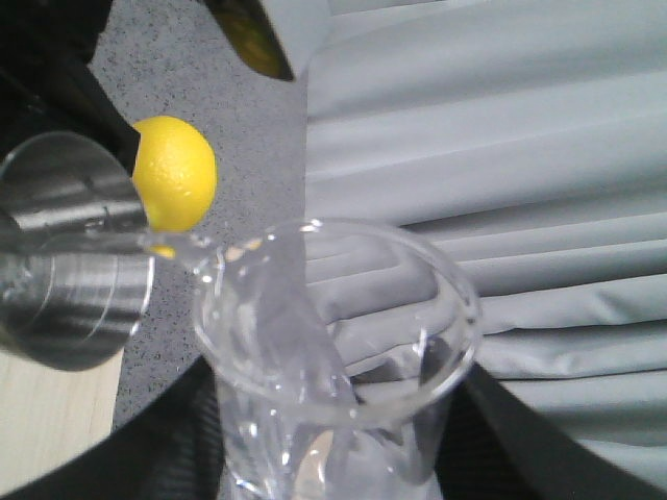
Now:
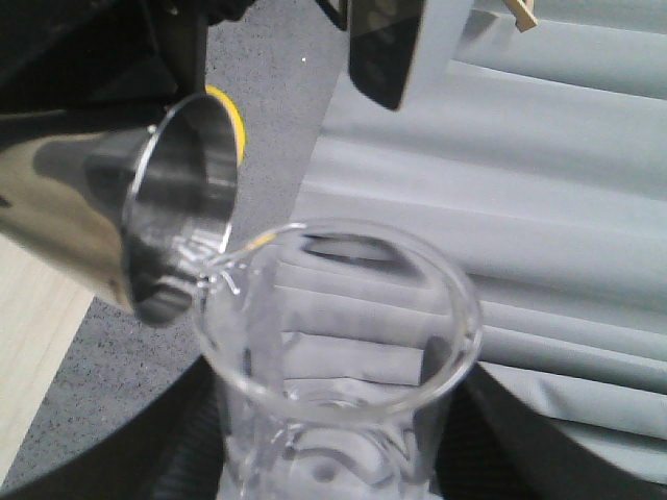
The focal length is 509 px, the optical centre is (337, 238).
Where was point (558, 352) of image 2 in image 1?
[607, 258]
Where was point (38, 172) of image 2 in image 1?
moved
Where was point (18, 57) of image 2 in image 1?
out of view
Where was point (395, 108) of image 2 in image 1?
[289, 80]
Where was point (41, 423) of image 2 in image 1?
hidden
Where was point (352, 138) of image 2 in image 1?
[340, 115]
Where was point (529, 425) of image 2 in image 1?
on the gripper
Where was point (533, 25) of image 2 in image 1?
out of view
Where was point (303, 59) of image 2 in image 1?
hidden
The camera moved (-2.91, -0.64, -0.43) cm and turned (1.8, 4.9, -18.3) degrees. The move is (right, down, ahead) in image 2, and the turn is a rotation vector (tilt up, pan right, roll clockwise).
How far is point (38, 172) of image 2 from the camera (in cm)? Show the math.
Match in image 1: it moved, so can't triangulate
Depth by eye ≈ 9.2 cm
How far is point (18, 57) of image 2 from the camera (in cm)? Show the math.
Match in image 1: out of view, so can't triangulate
Depth by eye ≈ 9.9 cm
